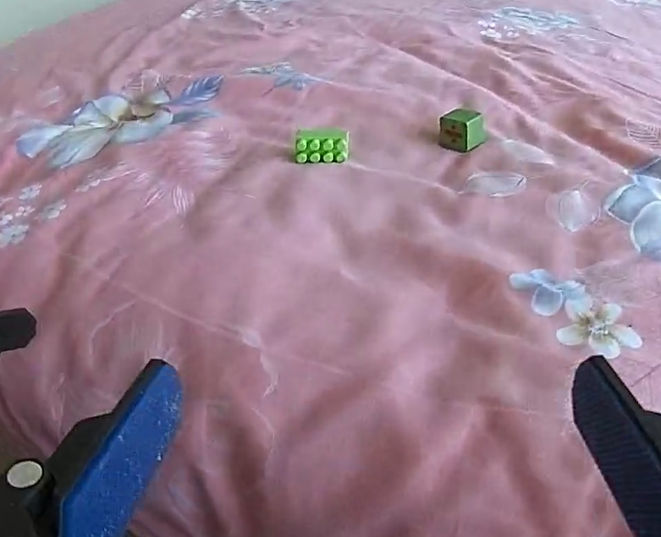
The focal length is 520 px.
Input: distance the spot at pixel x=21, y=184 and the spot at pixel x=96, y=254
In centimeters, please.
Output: around 17.8 cm
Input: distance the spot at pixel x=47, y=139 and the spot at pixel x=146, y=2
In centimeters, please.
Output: around 83.3 cm
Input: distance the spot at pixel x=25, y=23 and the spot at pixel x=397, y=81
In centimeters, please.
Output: around 204.0 cm
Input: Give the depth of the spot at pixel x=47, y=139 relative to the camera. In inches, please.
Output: around 20.0 in
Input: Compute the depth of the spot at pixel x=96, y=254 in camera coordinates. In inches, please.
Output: around 12.9 in
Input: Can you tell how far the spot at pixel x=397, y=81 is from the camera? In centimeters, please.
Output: around 56.8 cm
